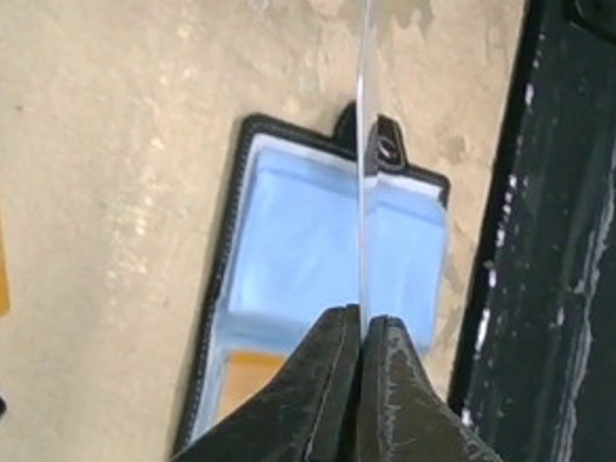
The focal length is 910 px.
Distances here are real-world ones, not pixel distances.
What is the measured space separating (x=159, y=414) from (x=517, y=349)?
172 millimetres

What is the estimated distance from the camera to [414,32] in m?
0.39

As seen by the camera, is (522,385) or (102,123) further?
(522,385)

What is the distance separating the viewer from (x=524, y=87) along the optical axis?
42.4cm

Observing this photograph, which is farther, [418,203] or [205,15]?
[418,203]

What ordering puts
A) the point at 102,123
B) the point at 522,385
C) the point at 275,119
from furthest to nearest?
the point at 522,385, the point at 275,119, the point at 102,123

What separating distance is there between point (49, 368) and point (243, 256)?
0.08 m

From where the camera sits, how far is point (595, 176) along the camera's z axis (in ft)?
1.45

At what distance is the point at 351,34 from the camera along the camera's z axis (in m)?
0.38

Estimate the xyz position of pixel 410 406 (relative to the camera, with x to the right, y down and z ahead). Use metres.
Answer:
(0.011, 0.019, 0.100)

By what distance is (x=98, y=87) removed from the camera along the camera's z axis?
0.32 meters

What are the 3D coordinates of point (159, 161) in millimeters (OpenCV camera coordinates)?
(-52, -25, 334)

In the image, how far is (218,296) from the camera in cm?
34.1

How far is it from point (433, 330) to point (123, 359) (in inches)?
5.42

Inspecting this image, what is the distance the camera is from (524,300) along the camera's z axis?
0.42 metres

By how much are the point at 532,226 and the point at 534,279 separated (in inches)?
0.99

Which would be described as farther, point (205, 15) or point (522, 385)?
point (522, 385)

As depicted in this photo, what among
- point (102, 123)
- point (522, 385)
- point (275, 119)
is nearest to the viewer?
point (102, 123)

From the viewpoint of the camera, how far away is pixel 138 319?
0.33 m

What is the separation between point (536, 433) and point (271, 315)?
0.16 meters

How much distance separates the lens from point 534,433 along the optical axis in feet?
1.39

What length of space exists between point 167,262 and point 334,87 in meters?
0.10

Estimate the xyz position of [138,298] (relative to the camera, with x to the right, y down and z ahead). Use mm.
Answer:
(-59, 23, 332)
